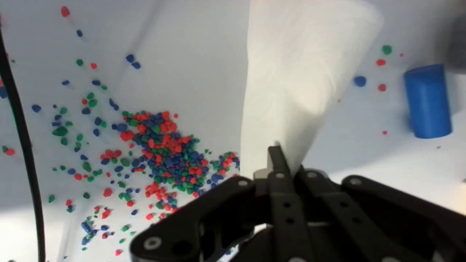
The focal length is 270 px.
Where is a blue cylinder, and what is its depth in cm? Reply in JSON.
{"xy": [424, 78], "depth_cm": 23.7}
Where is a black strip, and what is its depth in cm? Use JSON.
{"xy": [5, 69], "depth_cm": 23.1}
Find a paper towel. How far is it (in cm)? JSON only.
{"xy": [311, 35], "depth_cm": 14.5}
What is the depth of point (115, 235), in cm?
26.9
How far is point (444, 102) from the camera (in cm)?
23.9
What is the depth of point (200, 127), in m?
0.253
